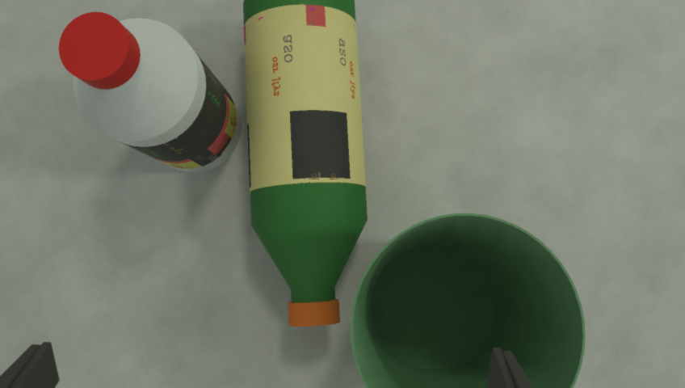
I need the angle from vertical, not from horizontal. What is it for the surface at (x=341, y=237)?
40°

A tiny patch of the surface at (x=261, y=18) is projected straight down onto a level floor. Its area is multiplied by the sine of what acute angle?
56°

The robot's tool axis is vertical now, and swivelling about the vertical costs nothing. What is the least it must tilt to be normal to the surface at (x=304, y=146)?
3°

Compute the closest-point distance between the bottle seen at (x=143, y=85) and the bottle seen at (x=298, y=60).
11 mm

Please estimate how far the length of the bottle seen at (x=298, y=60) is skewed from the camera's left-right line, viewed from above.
87°

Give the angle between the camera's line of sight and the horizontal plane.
83°

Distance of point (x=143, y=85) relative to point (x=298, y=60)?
91 mm

